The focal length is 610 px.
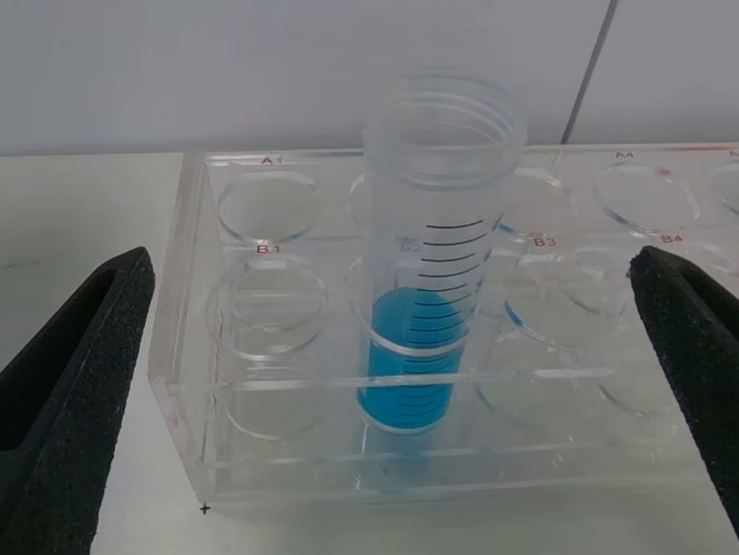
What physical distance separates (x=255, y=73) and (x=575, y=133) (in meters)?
0.168

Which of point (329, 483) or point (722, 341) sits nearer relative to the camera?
point (722, 341)

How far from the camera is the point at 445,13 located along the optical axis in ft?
0.879

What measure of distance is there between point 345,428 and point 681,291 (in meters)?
0.133

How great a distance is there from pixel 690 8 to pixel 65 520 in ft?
1.034

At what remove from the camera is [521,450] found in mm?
215

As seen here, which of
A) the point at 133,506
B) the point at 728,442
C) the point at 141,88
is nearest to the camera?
the point at 728,442

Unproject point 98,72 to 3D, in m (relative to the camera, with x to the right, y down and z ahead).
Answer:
(-0.123, -0.093, 0.270)

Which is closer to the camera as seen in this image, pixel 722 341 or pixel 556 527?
pixel 722 341

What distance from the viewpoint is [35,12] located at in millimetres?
247

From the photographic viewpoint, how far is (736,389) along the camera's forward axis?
0.088 meters

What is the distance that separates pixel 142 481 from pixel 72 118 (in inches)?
7.11

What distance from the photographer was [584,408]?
0.221 meters

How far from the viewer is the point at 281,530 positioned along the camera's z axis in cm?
19.5

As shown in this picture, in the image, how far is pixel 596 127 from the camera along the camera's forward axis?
0.323 metres

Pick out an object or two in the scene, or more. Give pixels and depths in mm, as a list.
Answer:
- blue test tube (432,261): 129 mm

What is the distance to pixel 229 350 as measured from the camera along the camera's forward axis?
0.224m

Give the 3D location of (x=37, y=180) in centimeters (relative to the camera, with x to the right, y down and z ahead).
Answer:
(-16.3, -4.7, 29.0)
